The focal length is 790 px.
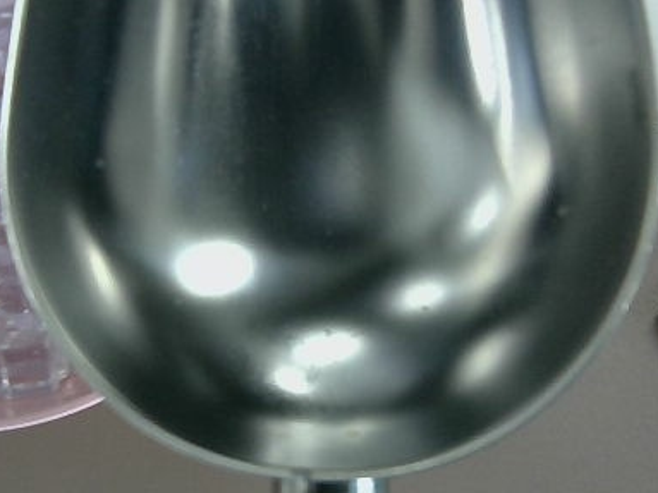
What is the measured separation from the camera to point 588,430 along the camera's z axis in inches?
14.41

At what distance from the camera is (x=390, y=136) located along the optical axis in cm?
13.7

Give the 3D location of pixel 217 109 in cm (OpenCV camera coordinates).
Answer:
(-1.9, -2.3, 13.6)

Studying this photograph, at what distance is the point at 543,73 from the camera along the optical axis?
0.450 feet

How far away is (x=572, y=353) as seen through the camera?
0.406 ft

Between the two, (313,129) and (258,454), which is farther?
(313,129)

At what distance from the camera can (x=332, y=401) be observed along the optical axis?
0.124 meters

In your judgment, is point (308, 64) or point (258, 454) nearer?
point (258, 454)

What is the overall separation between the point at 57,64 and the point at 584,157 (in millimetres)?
86

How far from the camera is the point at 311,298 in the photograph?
13.1 centimetres

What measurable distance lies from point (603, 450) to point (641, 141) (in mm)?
271

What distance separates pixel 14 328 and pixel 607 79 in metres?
0.223

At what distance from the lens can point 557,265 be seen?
12.9 centimetres

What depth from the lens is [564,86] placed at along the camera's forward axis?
5.35 inches

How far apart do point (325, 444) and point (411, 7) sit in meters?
0.076

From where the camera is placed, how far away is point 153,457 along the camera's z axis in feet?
1.095

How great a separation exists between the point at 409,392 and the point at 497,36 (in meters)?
0.062

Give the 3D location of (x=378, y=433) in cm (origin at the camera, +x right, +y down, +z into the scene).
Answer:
(0.8, 2.9, 12.1)

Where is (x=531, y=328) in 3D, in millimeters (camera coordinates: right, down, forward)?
(32, 13, 127)

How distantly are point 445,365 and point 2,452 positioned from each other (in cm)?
26.1
